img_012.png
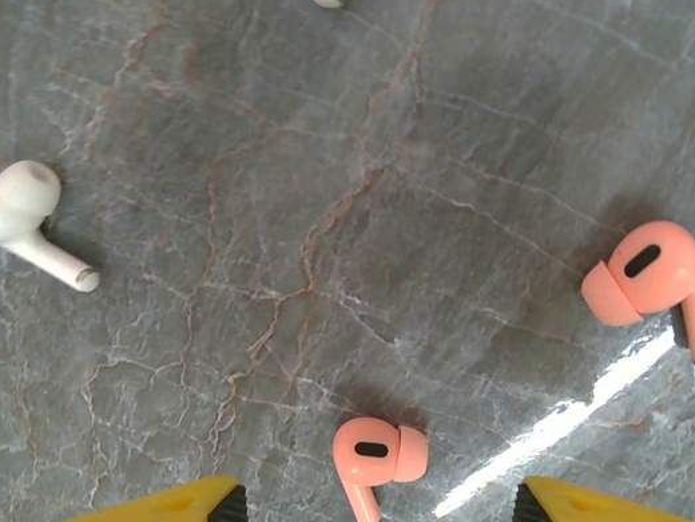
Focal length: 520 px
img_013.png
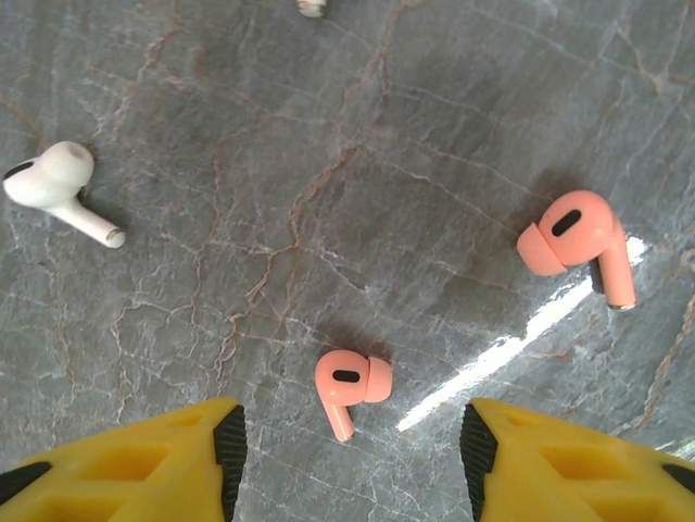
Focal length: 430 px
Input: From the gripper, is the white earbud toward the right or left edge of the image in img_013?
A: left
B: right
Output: A
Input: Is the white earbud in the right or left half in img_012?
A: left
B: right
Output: A
